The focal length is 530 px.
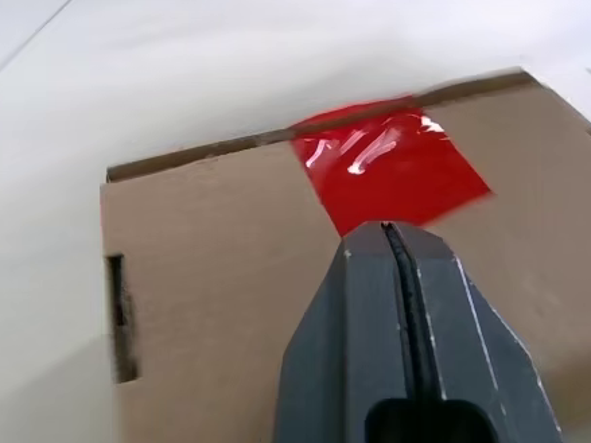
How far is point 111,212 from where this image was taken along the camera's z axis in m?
0.128

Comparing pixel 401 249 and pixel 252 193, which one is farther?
pixel 252 193

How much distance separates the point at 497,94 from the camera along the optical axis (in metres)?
0.157

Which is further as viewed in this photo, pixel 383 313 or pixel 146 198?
pixel 146 198

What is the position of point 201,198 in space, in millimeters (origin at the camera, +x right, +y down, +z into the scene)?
(-22, -6, 129)

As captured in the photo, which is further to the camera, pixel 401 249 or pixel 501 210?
pixel 501 210

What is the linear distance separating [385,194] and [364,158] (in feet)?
0.048

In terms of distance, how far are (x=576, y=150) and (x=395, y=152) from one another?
4.9 cm

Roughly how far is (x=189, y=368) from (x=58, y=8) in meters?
0.356

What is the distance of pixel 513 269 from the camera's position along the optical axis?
0.367ft

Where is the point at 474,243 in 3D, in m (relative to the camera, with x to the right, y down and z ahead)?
(0.040, 0.005, 0.117)

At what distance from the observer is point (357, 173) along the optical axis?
131 mm

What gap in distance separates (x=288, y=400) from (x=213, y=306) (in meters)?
0.050

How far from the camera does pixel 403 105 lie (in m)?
0.153

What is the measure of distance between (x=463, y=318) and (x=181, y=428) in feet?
0.173

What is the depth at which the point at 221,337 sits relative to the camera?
0.104 meters

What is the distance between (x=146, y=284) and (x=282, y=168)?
0.141 feet

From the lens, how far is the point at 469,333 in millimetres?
63

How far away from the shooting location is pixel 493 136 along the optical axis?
142 mm

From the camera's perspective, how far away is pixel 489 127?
0.145 meters

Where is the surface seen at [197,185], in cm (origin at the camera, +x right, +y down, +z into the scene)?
(-2.4, -0.9, 13.2)
